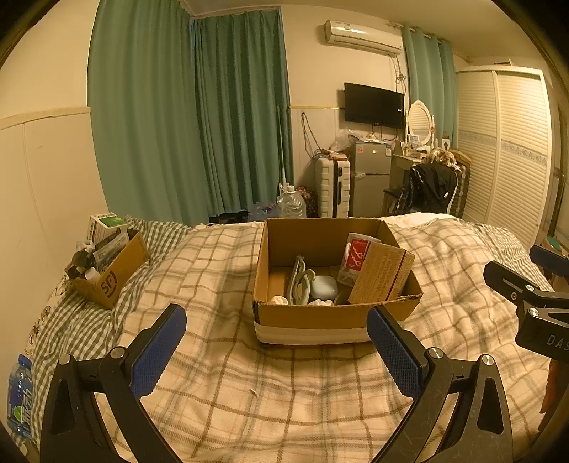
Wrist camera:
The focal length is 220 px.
For this image, is the camera closer to the brown carton seen at x=382, y=278 or not, when compared with the plaid blanket seen at x=249, y=392? Return a boolean.
false
Which of the spot at pixel x=172, y=132 and the open cardboard box seen at x=334, y=285 is at the front, depth-wise?
open cardboard box seen at x=334, y=285
Need depth of the spot at pixel x=343, y=146 from the camera. (Unit: cm) Number only.
189.0
